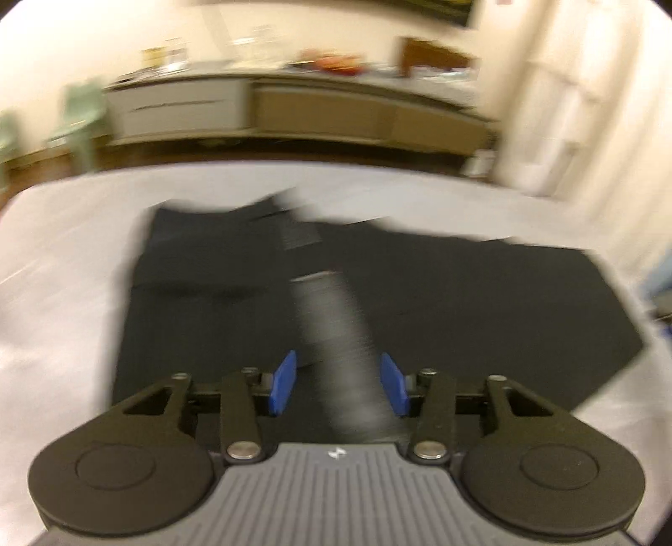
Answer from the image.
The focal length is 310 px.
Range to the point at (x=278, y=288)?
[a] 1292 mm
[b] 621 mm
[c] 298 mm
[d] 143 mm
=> [c]
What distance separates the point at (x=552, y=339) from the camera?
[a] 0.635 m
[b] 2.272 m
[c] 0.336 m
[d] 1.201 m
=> [c]
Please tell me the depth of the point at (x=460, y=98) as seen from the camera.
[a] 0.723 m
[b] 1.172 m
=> [b]
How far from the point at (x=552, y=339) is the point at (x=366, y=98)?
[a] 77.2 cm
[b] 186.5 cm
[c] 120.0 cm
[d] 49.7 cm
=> [c]
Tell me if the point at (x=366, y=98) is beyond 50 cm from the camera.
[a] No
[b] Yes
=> [b]
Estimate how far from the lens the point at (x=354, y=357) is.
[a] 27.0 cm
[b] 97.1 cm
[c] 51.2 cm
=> [a]
